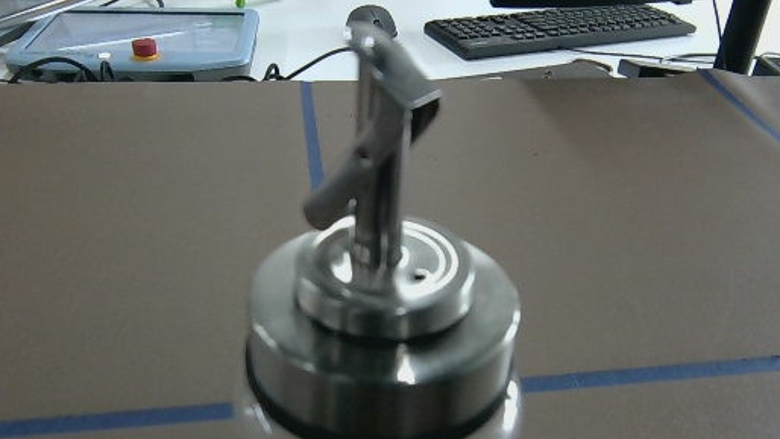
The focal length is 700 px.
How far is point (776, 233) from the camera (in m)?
0.481
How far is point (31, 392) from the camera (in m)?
0.325
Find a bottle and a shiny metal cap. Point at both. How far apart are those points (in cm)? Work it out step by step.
Bottle: pixel (380, 410), depth ≈ 11.7 cm
Shiny metal cap: pixel (383, 336), depth ≈ 11.8 cm
Gap in the image plane ≈ 1.2 cm
Depth gap = 11.8 - 11.7 = 0.1 cm
Straight-line distance = sqrt(gap in the image plane^2 + depth gap^2) = sqrt(1.2^2 + 0.1^2) = 1.2 cm
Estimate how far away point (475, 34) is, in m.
1.066
